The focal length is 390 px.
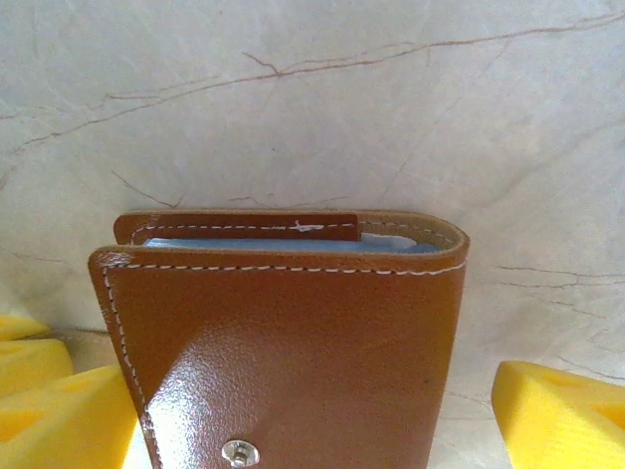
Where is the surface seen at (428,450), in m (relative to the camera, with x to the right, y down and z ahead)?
(0.029, 0.054, 0.096)

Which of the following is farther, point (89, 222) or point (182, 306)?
point (89, 222)

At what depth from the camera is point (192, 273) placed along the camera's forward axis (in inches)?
2.87

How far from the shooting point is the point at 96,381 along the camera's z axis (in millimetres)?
80

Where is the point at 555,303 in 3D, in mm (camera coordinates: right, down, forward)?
(57, 16, 92)

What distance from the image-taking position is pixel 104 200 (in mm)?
94

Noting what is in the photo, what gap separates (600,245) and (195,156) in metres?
0.09

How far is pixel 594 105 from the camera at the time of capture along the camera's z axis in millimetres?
72

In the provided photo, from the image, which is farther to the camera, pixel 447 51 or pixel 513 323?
pixel 513 323

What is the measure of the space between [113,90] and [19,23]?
0.02 m

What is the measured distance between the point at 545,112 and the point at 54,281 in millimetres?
127

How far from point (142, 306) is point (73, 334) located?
0.192ft

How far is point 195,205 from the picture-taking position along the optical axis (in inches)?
3.61

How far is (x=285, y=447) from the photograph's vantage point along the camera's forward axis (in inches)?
3.66

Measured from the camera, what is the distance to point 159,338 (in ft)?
0.26

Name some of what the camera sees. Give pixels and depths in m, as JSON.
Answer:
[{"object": "card holder", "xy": [293, 364], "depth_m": 0.081}]

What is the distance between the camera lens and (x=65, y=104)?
0.08m
